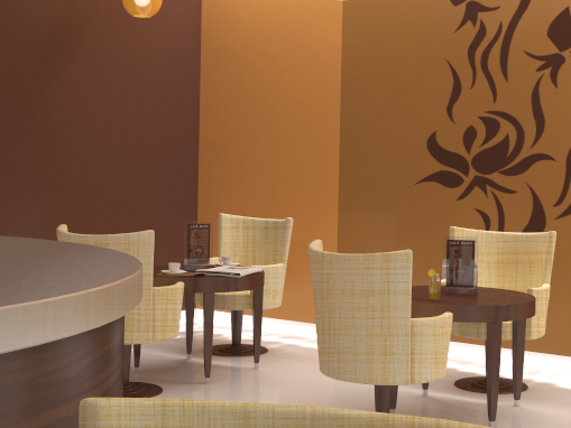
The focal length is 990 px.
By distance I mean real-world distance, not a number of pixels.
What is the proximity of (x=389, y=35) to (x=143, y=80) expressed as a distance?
6.95 feet

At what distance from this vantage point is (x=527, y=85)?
7044mm

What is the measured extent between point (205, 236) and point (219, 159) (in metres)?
2.06

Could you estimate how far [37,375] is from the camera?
2.34 metres

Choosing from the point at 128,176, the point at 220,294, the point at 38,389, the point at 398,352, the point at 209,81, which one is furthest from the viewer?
the point at 209,81

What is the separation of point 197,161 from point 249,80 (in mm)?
911

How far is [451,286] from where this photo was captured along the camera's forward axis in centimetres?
576

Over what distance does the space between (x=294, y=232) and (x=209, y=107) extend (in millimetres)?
1437

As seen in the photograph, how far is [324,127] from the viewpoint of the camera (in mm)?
8134

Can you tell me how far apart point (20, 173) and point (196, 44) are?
88.6 inches

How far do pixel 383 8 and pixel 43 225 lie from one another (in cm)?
309

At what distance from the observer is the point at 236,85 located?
28.5ft

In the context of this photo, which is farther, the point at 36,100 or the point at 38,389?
the point at 36,100

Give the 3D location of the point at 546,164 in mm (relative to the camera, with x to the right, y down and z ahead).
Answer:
(1863, -355, 6974)

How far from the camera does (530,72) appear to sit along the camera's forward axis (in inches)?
277

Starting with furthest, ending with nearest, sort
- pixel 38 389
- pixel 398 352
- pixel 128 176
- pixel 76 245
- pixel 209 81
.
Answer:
pixel 209 81
pixel 128 176
pixel 398 352
pixel 76 245
pixel 38 389

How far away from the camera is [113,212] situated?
26.8 ft

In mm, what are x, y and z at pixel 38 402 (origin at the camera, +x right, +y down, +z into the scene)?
(-566, 434, 2353)

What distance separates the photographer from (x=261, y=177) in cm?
854

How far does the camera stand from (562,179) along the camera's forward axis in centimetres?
691

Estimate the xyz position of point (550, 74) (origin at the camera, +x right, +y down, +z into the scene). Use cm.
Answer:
(188, -99, 694)

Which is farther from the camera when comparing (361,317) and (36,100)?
(36,100)

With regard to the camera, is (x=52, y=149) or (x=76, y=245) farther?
(x=52, y=149)
